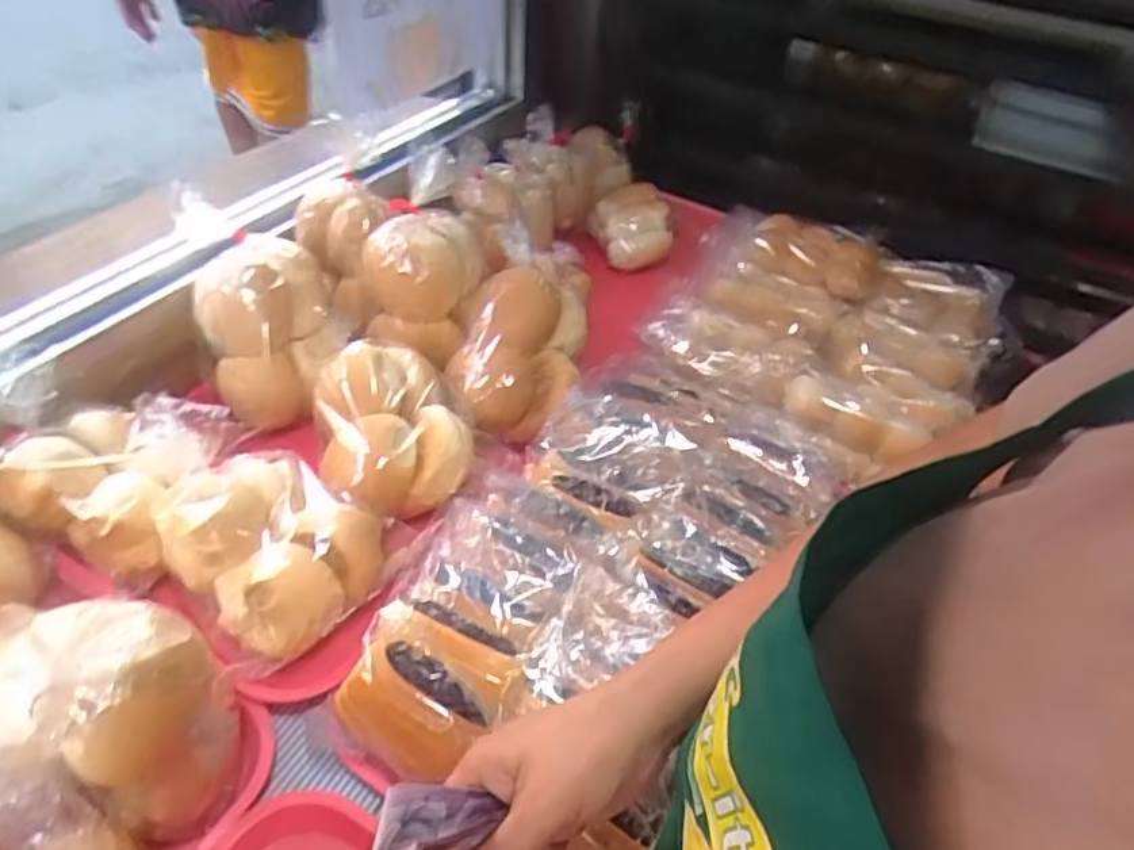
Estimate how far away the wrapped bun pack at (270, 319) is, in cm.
65.9
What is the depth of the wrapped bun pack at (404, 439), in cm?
61.1
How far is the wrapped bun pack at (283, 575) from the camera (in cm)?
52.4
